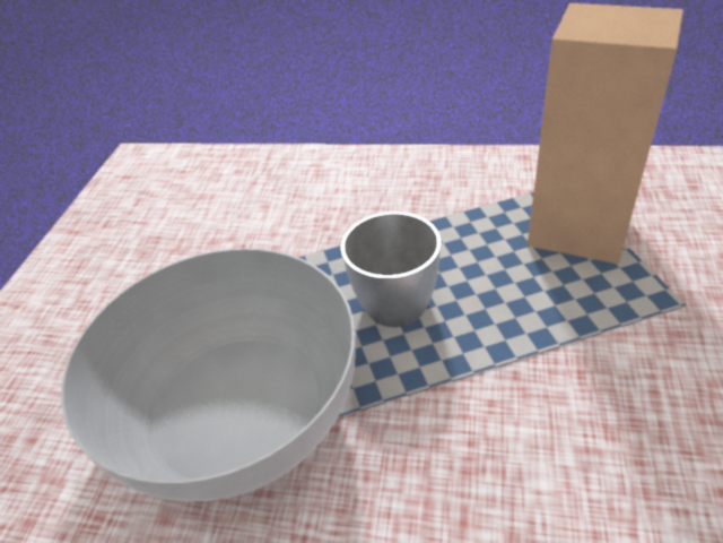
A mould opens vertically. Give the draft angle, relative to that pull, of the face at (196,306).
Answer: 28 degrees
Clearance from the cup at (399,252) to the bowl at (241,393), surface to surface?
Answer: 0.026 metres
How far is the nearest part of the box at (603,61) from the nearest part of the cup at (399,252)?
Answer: 0.111 metres
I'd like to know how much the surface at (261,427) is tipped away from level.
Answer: 0 degrees
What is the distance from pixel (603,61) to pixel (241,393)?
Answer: 0.395 metres
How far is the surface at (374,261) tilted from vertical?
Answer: 13 degrees
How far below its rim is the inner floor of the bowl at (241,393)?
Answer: 0.079 metres
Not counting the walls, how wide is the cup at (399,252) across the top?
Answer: 0.082 metres
